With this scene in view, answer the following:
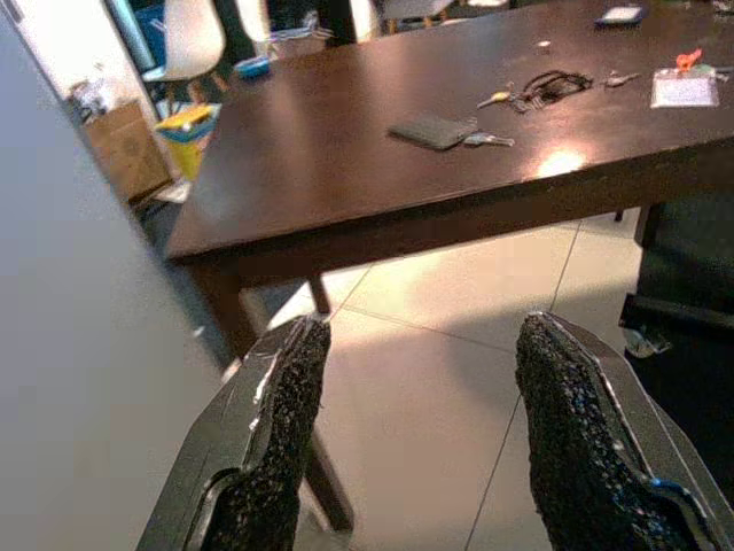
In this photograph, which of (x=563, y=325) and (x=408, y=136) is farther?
(x=408, y=136)

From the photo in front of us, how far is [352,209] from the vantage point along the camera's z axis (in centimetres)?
45.5

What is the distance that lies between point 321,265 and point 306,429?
39.4 centimetres

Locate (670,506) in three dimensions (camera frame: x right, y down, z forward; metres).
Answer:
(0.040, 0.031, 0.062)

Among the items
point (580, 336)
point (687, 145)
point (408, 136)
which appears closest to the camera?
point (580, 336)

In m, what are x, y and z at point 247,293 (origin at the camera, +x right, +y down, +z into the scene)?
(-0.134, 0.021, 0.510)

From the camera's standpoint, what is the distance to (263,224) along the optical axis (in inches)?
18.11

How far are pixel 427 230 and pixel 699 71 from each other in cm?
40.0

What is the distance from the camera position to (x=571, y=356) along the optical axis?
0.087 meters

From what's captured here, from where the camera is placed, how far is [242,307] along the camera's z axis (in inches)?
19.85

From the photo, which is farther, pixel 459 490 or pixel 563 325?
pixel 459 490

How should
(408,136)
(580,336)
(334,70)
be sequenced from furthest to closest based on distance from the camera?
(334,70) → (408,136) → (580,336)

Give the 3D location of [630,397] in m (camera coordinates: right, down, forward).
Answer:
(0.042, 0.020, 0.075)

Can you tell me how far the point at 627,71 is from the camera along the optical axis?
600 mm

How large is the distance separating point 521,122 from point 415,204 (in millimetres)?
199

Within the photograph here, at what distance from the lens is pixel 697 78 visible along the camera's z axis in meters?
0.540

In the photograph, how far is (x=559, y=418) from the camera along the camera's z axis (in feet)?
0.273

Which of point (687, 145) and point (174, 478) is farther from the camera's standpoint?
point (687, 145)

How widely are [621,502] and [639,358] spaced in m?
1.105

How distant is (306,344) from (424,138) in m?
0.489

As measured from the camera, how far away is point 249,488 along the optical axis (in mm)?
67

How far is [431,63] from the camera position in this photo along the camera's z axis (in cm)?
83.9

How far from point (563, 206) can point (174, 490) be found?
46.4cm
